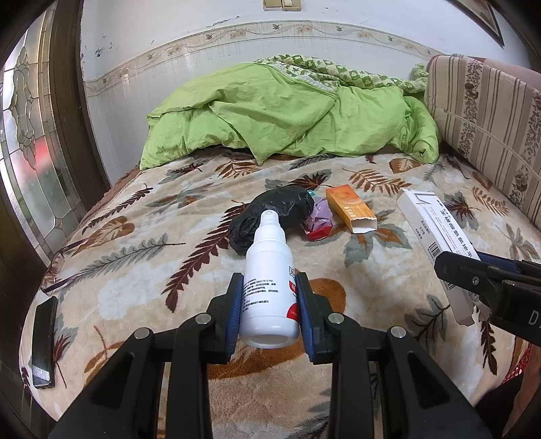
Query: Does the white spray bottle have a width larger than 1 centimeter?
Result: Yes.
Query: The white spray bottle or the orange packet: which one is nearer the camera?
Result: white spray bottle
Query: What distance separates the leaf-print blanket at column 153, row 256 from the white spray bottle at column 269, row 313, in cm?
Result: 25.6
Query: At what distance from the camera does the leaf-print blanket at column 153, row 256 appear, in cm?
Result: 27.4
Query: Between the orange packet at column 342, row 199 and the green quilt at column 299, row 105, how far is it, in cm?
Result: 38.5
